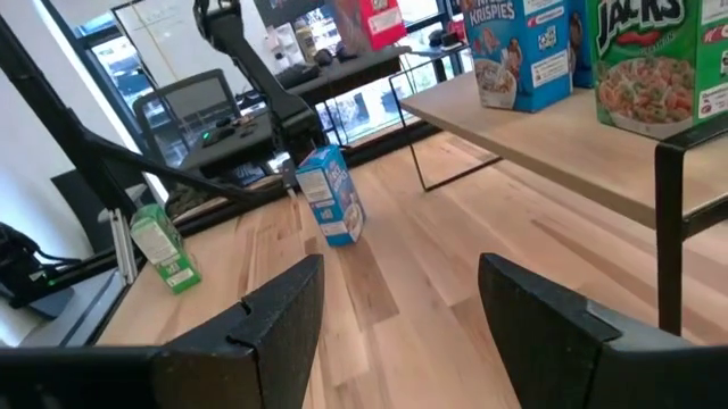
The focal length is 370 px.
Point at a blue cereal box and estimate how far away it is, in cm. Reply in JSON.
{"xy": [322, 174], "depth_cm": 46.6}
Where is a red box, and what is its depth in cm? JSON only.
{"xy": [370, 24], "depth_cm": 35.3}
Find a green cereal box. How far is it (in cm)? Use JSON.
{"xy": [658, 38], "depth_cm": 18.2}
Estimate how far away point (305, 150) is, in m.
0.740
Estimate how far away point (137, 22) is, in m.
3.028
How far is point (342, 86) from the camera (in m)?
1.134
